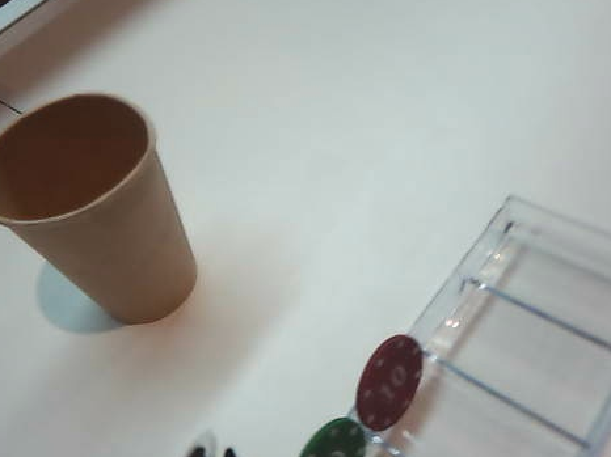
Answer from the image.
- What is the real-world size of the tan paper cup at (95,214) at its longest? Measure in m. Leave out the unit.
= 0.11
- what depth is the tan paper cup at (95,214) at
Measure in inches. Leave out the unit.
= 9
